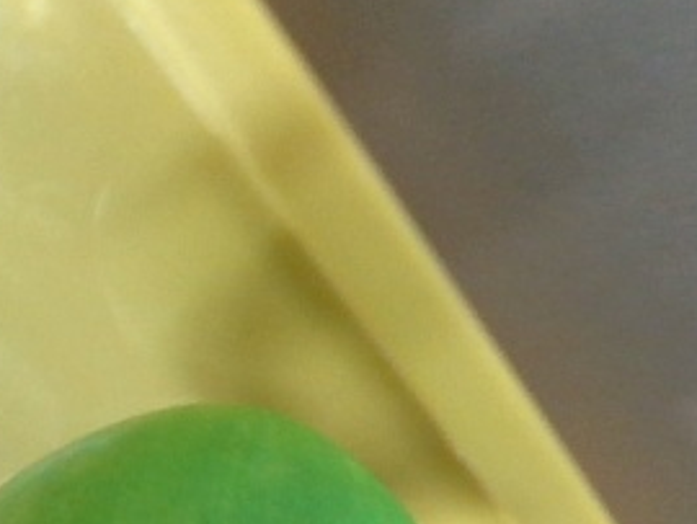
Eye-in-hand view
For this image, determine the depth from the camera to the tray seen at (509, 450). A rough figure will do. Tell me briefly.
159 mm.

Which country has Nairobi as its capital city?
Kenya

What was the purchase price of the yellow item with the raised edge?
The purchase price of the yellow item cannot be determined from the photo.

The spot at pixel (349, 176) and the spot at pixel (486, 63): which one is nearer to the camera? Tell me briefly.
The spot at pixel (349, 176), it seems.

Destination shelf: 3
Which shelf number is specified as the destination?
The specified destination is shelf 3.

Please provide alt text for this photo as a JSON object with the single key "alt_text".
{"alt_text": "Close-up of a smooth green rounded object beside the raised edge of a yellow surface, with a blurred grey-brown background."}

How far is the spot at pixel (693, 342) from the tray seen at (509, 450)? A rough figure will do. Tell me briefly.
roughly 53 mm

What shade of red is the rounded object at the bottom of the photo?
The rounded object at the bottom of the photo is green rather than red.

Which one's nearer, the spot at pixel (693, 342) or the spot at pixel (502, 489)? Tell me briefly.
The spot at pixel (502, 489) is nearer.

